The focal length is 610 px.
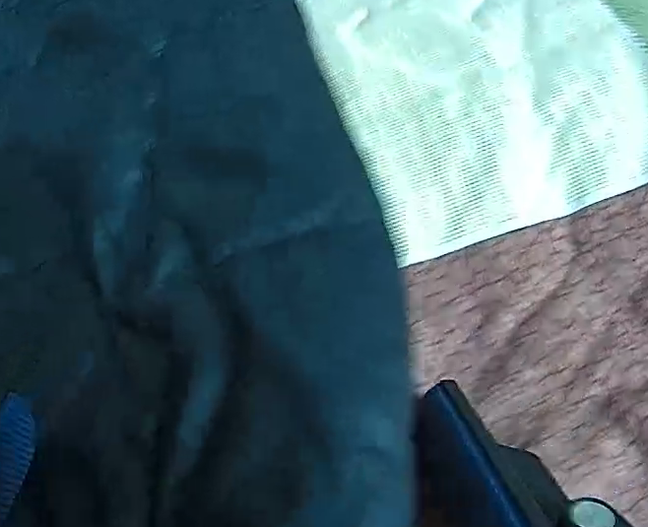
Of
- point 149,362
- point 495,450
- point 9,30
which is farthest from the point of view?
point 9,30

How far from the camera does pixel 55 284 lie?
126mm

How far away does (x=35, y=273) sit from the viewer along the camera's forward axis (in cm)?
12.9

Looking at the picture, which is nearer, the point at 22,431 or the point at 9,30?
the point at 22,431

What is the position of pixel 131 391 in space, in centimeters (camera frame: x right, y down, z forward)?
(-3.6, 2.5, 10.9)

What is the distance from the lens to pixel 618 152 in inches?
5.57

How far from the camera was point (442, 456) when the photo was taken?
0.332 ft

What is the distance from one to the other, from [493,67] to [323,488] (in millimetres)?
123

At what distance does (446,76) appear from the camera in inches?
6.43

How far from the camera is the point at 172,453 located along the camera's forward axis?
0.333 feet

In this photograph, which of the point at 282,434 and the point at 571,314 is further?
the point at 571,314

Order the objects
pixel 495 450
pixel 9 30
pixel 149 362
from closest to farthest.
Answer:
pixel 495 450
pixel 149 362
pixel 9 30

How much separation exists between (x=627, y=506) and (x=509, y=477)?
39 millimetres

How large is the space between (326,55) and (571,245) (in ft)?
0.305

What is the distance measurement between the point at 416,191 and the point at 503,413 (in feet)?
0.190

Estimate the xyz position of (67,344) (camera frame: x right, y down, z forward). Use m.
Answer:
(-0.053, 0.017, 0.117)

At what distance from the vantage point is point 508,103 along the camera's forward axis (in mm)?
155

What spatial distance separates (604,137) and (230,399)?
113mm

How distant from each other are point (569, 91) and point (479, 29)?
0.036 metres

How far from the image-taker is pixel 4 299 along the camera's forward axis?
4.97 inches

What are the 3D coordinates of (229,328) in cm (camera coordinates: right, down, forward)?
(-1.7, 1.2, 11.1)

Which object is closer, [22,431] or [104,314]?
[22,431]

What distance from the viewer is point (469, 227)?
0.453 feet
